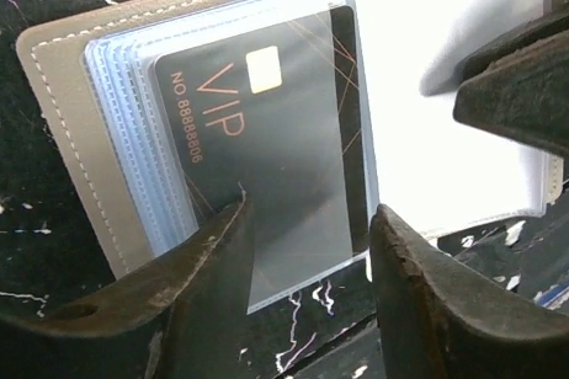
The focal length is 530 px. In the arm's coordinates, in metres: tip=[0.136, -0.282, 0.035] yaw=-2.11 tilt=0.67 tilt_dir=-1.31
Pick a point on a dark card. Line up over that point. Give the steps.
Dark card: at (277, 145)
Spot straight below the gripper: (291, 199)
Error right in the image ≈ -0.004 m
Error up in the image ≈ 0.019 m
Image right, in the arm's axes = (cos(yaw), sin(yaw)) = (cos(-2.11), sin(-2.11)) = (-0.513, -0.858)
Image up, in the arm's axes = (-sin(yaw), cos(yaw)) = (0.858, -0.513)
Move = error right * image right + error up * image up = -0.004 * (-0.513, -0.858) + 0.019 * (0.858, -0.513) = (0.018, -0.006) m
Goal = tip + move = (0.136, -0.282) + (0.018, -0.006) = (0.154, -0.288) m
Length of the move = sqrt(0.018^2 + (-0.006)^2) = 0.019 m
Already lined up (within 0.02 m)? 0.019 < 0.02, so yes
